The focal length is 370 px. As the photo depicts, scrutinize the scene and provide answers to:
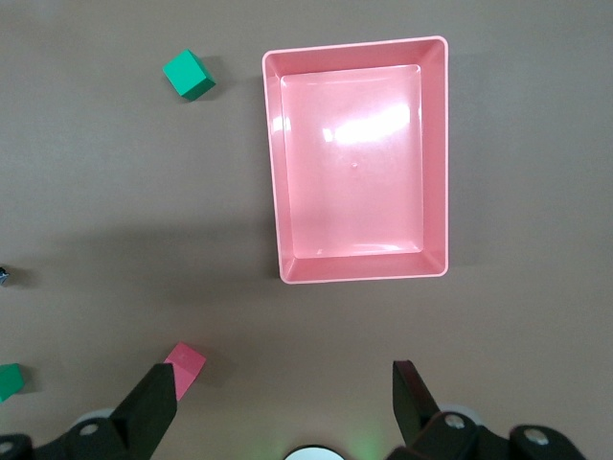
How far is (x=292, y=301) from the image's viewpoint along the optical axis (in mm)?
657

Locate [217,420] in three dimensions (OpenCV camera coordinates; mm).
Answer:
(-178, 369, 720)

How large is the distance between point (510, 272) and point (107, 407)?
79.9 centimetres

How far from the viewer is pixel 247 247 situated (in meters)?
0.641

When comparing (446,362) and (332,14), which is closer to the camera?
(332,14)

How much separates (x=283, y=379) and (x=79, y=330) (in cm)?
39.8

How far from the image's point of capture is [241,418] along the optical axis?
2.348 feet

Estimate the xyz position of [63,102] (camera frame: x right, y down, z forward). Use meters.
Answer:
(-0.406, -0.214, 0.608)

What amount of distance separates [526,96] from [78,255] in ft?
2.615

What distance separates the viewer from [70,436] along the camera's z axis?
100mm

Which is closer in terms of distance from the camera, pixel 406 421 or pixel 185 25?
pixel 406 421

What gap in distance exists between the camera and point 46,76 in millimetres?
600

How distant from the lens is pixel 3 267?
0.678 metres

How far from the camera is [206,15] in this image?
22.29 inches

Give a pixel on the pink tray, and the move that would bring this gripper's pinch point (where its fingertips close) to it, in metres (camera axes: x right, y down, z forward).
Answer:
[354, 153], offset (0.085, -0.184, 0.432)

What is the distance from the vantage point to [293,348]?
2.220 ft

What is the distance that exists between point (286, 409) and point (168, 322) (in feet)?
0.915
